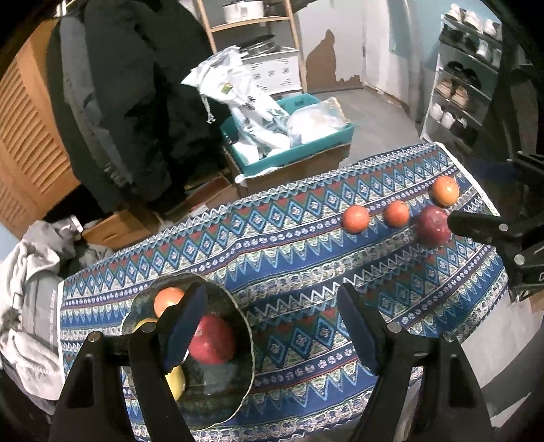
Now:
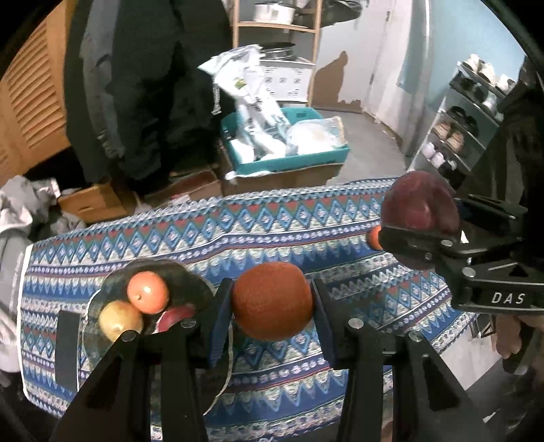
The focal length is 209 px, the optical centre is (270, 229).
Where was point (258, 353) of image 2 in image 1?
[282, 351]
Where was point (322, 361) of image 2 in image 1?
[349, 352]
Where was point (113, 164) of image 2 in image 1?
[125, 191]
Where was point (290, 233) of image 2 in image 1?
[303, 226]
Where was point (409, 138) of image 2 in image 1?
[414, 103]
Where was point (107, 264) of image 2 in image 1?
[135, 286]
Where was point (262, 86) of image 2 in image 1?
[252, 84]
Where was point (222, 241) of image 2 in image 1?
[236, 246]
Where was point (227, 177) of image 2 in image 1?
[236, 180]
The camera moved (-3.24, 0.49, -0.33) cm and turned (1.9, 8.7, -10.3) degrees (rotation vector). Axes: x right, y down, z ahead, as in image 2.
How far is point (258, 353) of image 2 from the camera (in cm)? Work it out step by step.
Match in image 1: (282, 351)
Lens distortion: too large to triangulate
Depth by eye: about 22.7 cm
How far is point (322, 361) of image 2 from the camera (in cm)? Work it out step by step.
Match in image 1: (349, 352)
Lens distortion: too large to triangulate
Depth by eye: about 23.8 cm
